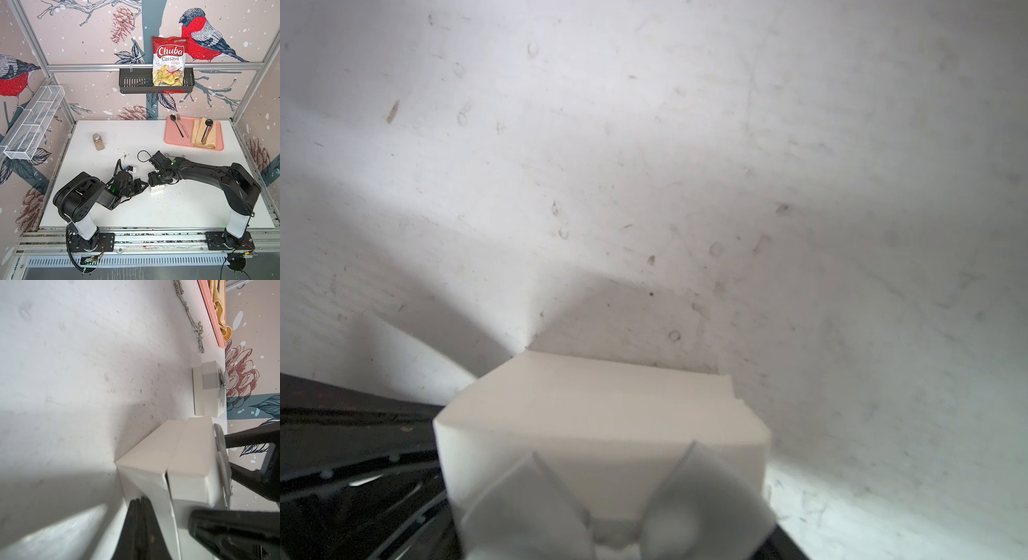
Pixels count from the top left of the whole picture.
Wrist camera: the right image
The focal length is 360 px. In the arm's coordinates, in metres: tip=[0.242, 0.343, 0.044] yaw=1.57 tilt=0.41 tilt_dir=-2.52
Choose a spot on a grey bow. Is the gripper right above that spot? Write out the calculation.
Grey bow: at (615, 519)
Where the gripper would land: (605, 508)
Offset right in the image ≈ 0.006 m
Offset up in the image ≈ 0.012 m (as if seen from straight overhead; perspective puts the point's pixel below the landing spot)
Image right, in the arm's axes = (cos(yaw), sin(yaw)) = (cos(1.57), sin(1.57)) = (0.001, 1.000)
Image up, in the arm's axes = (-sin(yaw), cos(yaw)) = (-1.000, 0.001)
Move = offset right × image right + offset up × image up = 0.006 × (0.001, 1.000) + 0.012 × (-1.000, 0.001) = (-0.012, 0.006) m
New position = tip + move = (0.242, 0.343) + (-0.012, 0.006) = (0.230, 0.349) m
Distance to move = √((-0.012)² + 0.006²) = 0.013 m
Lined up (within 0.02 m)? 0.013 < 0.02, so yes
